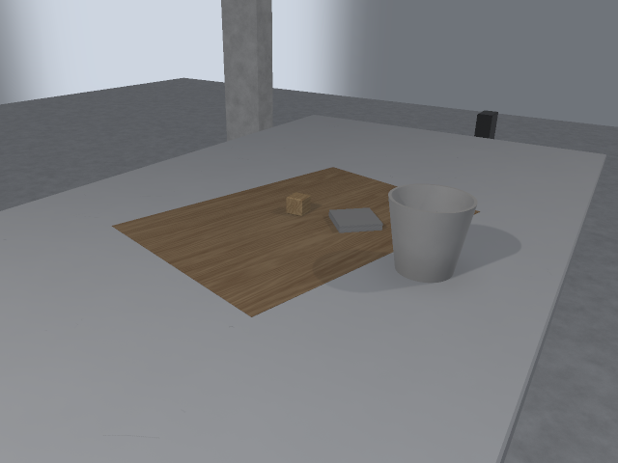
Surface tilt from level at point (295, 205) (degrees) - 90°
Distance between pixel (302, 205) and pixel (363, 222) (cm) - 8 centimeters
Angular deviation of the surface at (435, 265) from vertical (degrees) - 9°
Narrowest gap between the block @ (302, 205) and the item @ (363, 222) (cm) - 3 centimeters
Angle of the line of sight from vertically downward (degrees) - 67°
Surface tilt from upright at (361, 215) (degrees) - 90°
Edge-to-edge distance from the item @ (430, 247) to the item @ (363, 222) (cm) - 7 centimeters
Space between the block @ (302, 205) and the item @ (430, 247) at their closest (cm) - 15 centimeters
